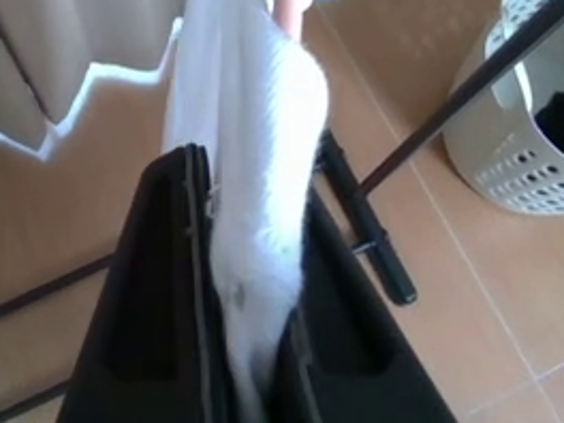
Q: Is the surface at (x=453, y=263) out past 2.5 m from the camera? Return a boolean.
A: False
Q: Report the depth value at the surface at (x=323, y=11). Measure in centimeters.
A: Approximately 136 cm.
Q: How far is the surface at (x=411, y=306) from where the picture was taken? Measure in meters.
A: Approximately 1.25 m.
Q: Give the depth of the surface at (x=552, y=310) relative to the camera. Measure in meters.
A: Approximately 1.29 m.
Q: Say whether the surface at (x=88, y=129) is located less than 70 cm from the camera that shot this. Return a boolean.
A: False
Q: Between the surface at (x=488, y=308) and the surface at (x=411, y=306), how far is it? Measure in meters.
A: Approximately 0.13 m.
